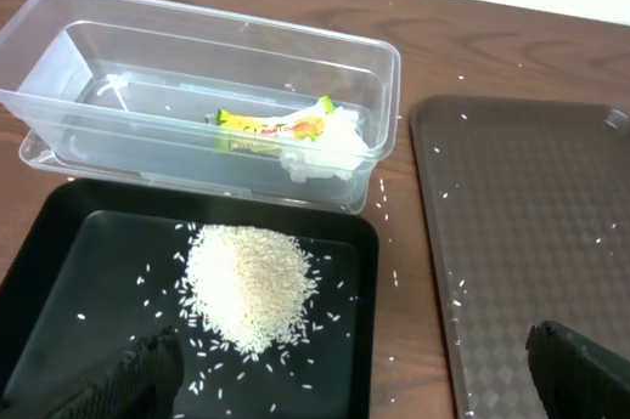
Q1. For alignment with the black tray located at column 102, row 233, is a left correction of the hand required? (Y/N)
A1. Y

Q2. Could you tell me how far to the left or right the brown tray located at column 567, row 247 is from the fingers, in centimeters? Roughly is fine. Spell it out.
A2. twenty-two centimetres right

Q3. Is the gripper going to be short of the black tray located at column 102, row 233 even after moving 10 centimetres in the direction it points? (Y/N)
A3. Y

